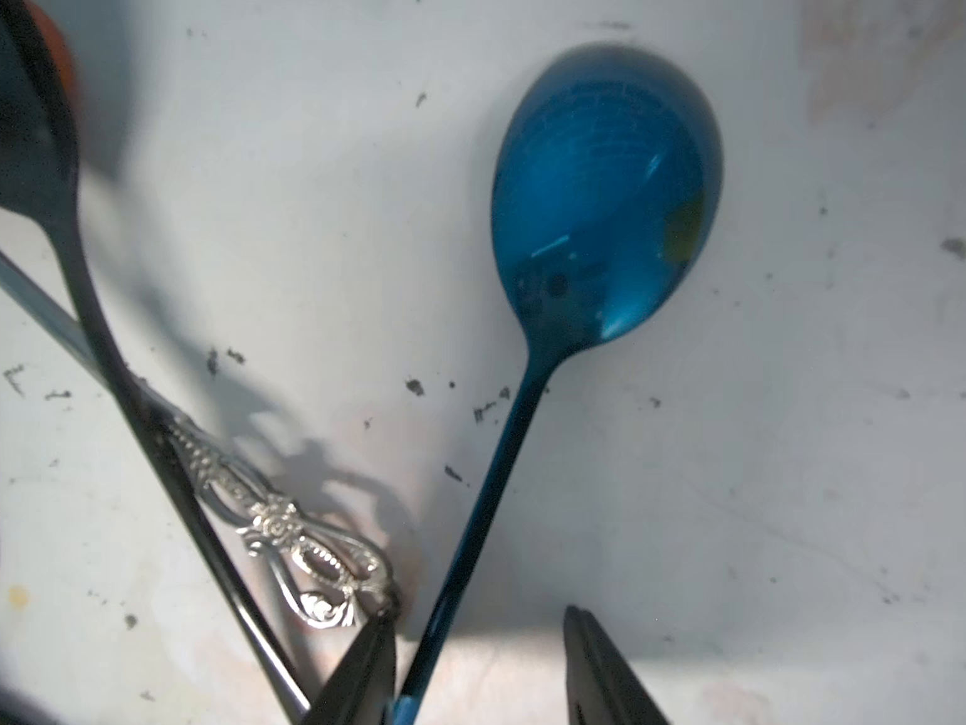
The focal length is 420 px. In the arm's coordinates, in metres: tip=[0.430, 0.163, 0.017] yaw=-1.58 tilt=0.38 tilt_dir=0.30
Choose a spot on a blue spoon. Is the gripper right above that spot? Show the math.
Blue spoon: at (603, 195)
Where the gripper would land: (466, 610)
Offset right in the image ~ 0.024 m
Offset up in the image ~ 0.082 m
Image right, in the arm's axes = (cos(yaw), sin(yaw)) = (cos(-1.58), sin(-1.58)) = (-0.009, -1.000)
Image up, in the arm's axes = (-sin(yaw), cos(yaw)) = (1.000, -0.009)
Move = offset right * image right + offset up * image up = 0.024 * (-0.009, -1.000) + 0.082 * (1.000, -0.009) = (0.082, -0.025) m
New position = tip + move = (0.430, 0.163) + (0.082, -0.025) = (0.512, 0.138) m
Distance to move = sqrt(0.082**2 + (-0.025)**2) = 0.086 m
Lined up (within 0.02 m)? 0.086 >= 0.02, so no
